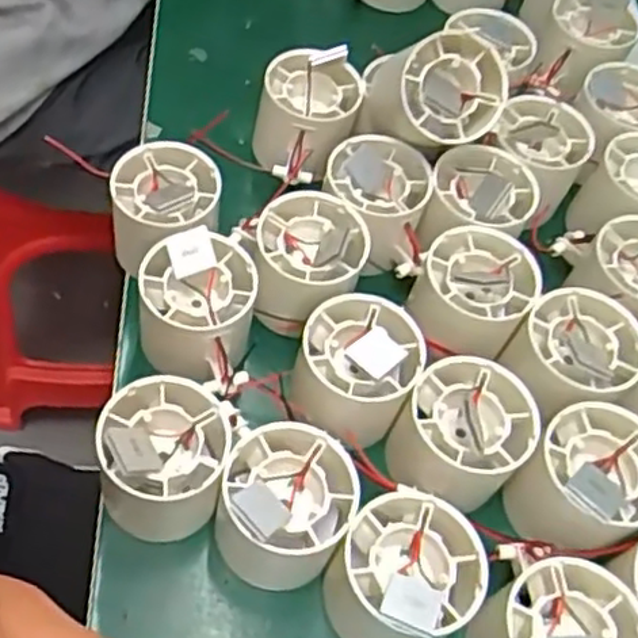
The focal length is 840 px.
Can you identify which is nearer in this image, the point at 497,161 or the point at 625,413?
the point at 625,413

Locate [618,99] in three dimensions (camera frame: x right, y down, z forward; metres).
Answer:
(0.168, -0.125, 0.494)

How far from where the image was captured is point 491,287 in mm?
405

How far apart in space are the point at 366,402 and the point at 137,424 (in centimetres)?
9.7

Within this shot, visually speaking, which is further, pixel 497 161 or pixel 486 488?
pixel 497 161

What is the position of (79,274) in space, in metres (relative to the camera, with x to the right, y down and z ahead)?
(-0.363, -0.068, 1.237)

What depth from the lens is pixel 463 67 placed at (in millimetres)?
418

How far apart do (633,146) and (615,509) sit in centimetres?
21.6

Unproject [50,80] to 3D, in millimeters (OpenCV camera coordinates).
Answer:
(-227, -202, 684)

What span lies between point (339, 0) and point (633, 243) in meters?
0.262

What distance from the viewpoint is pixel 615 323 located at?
406mm

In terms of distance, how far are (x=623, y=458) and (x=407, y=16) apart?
1.136 feet

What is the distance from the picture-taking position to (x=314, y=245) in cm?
41.2

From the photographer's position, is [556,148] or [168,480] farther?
[556,148]

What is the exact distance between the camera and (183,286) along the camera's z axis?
0.383 m

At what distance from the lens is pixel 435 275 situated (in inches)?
16.11

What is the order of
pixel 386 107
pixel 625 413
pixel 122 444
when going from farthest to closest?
pixel 386 107 > pixel 625 413 > pixel 122 444

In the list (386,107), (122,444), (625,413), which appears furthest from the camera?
(386,107)

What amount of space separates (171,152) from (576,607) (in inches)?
10.62

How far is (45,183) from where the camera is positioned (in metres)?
0.750

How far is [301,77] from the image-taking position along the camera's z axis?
1.527 feet

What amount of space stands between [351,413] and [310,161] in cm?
15.6

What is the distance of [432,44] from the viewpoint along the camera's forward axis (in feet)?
1.341
